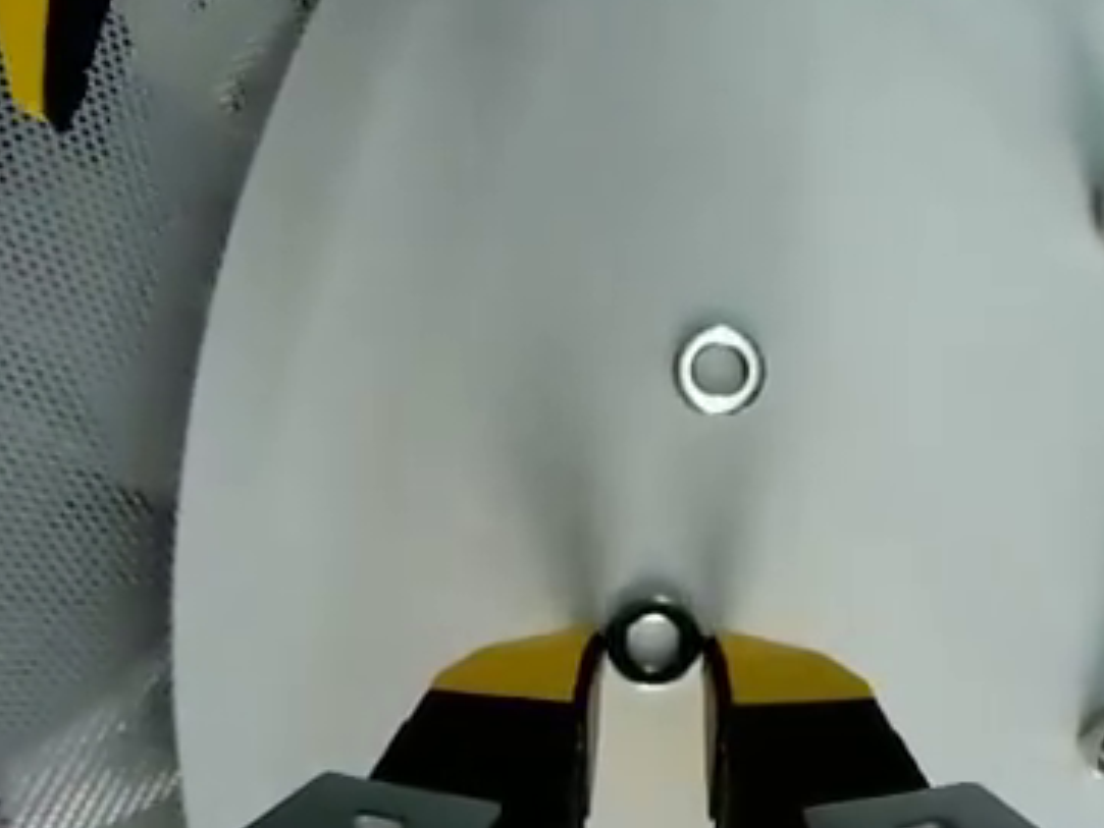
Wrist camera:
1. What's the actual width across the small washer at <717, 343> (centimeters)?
It measures about 1.8 centimeters.
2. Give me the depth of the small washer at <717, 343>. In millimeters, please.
Roughly 134 millimeters.
